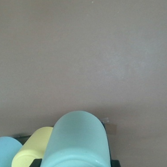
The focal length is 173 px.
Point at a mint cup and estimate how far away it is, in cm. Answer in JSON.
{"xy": [75, 163], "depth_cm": 12.0}
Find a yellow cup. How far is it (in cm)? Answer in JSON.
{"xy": [32, 151], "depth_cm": 24.4}
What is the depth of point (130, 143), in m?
0.388
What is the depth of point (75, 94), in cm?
38.7
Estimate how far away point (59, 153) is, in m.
0.123
